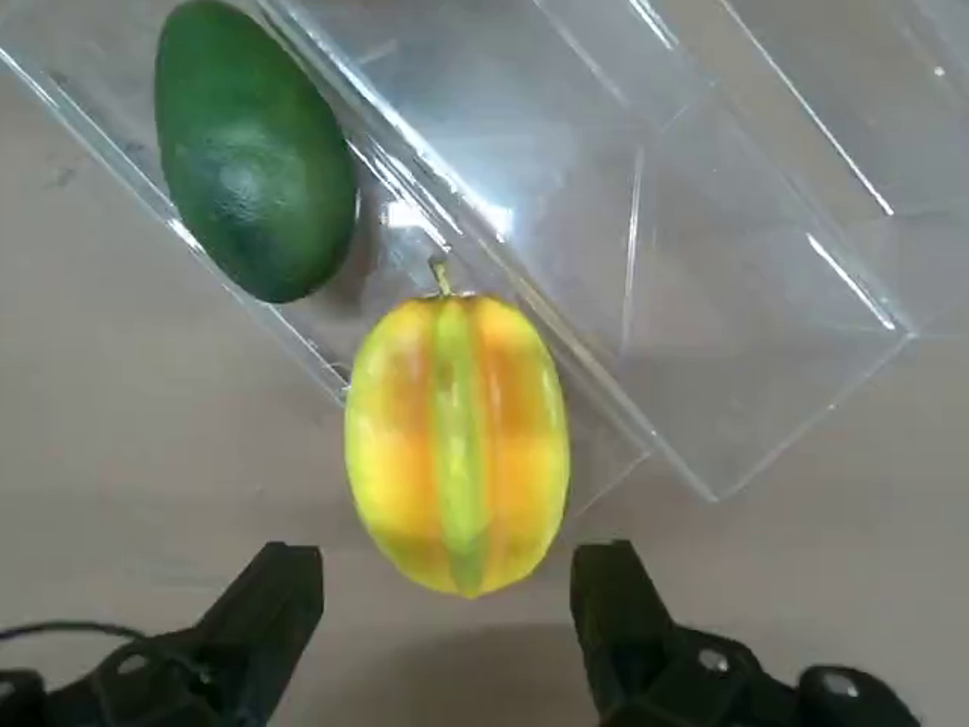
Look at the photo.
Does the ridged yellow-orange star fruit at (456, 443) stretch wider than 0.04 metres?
yes
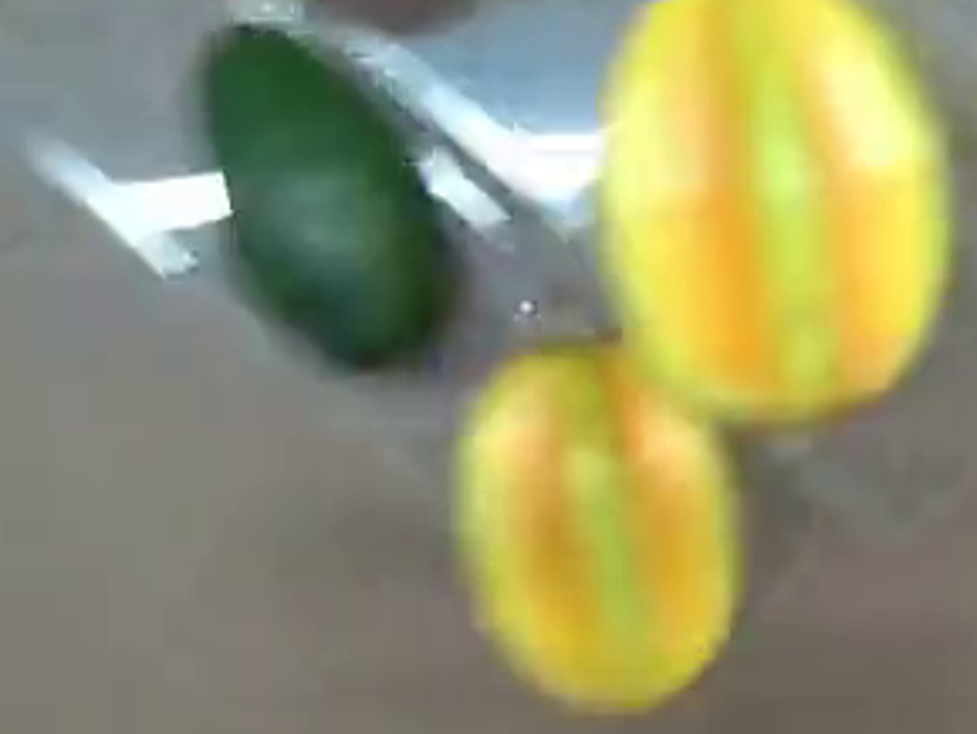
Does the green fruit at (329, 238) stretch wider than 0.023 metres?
yes
